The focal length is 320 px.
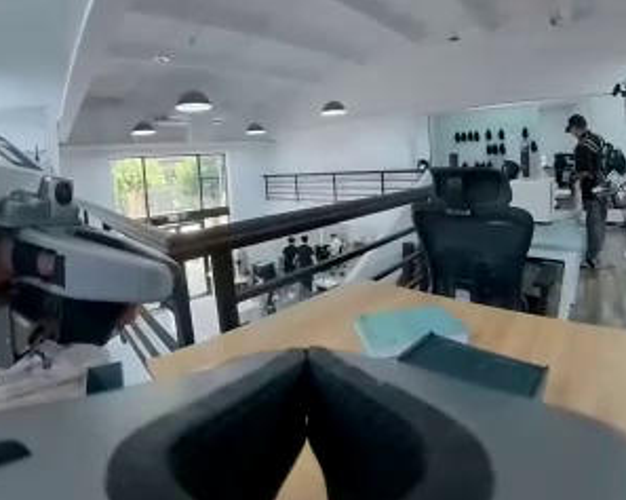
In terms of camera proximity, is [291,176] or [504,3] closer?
[504,3]

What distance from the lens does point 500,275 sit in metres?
1.181

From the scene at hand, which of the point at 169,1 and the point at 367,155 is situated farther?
the point at 367,155

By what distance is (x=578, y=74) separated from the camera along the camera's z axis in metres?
3.802

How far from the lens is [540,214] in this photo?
1.742 metres

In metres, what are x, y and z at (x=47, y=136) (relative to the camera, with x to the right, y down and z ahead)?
(-3.833, -1.482, 3.542)

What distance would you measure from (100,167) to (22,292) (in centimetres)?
710.9

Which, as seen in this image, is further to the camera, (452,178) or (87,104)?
(87,104)

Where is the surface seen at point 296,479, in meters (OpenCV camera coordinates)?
(-0.023, 0.336, 0.425)

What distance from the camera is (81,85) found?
233.1cm

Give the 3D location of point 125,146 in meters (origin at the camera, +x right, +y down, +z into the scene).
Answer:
(-3.903, -2.025, 5.734)

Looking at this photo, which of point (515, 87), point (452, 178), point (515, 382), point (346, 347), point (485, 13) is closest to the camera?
point (515, 382)

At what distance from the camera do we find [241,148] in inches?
263.76

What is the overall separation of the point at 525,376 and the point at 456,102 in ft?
19.794

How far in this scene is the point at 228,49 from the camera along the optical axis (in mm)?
4640

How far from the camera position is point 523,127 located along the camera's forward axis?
5119 millimetres

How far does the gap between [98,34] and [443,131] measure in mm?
5932

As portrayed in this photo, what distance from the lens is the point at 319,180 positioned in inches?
259.08

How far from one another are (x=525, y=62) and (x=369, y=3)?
9.791 ft

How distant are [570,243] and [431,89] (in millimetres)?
5115

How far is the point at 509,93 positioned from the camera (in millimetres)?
4689

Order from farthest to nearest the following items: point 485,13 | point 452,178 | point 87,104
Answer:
point 87,104 > point 485,13 > point 452,178

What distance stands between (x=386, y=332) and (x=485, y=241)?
2.194 ft
